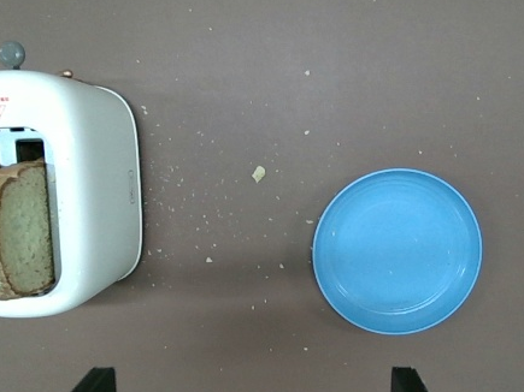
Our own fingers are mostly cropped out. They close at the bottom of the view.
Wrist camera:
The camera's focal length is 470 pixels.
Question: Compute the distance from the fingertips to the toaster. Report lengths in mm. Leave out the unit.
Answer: 353

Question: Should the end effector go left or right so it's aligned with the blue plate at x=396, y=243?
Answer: right

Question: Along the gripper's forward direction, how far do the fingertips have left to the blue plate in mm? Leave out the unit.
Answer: 399

